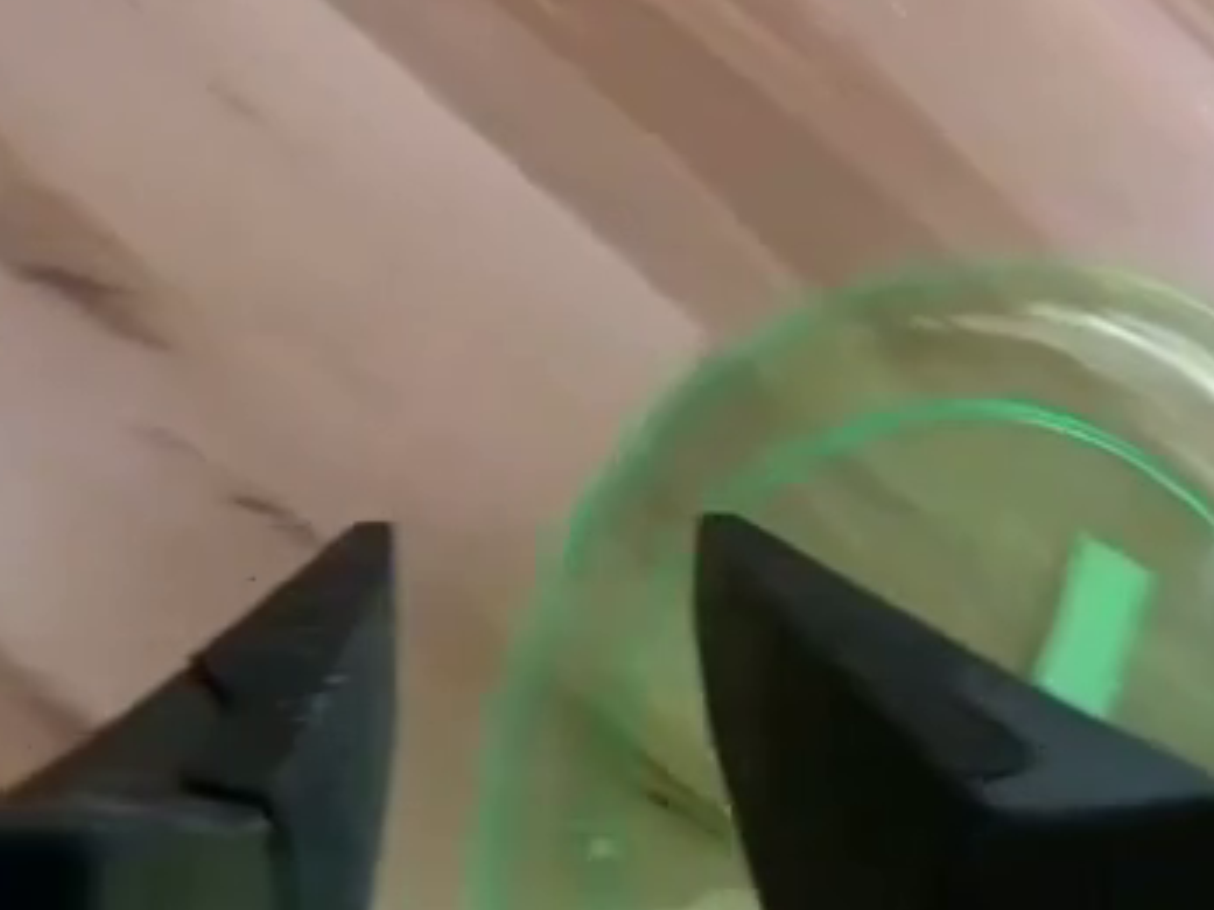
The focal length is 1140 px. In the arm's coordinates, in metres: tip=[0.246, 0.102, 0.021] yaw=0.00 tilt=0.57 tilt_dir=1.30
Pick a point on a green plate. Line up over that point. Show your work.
Green plate: pixel (1019, 435)
Spot straight below the gripper: (483, 571)
Offset right in the picture ≈ 0.078 m
Offset up in the picture ≈ 0.020 m
Picture right, in the arm's axes = (cos(yaw), sin(yaw)) = (cos(0.00), sin(0.00)) = (1.000, 0.000)
Picture up, in the arm's axes = (-sin(yaw), cos(yaw)) = (0.000, 1.000)
Move = offset right × picture right + offset up × picture up = 0.078 × (1.000, 0.000) + 0.020 × (0.000, 1.000) = (0.078, 0.020) m
Goal = tip + move = (0.246, 0.102) + (0.078, 0.020) = (0.324, 0.122) m
Distance to move = √(0.078² + 0.020²) = 0.081 m
Lined up to begin with (within 0.02 m)? 0.081 ≥ 0.02, so no
